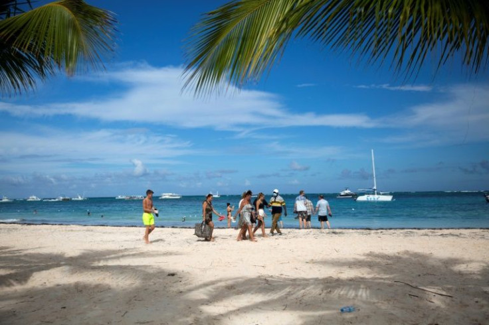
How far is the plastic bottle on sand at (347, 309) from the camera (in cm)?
459.0
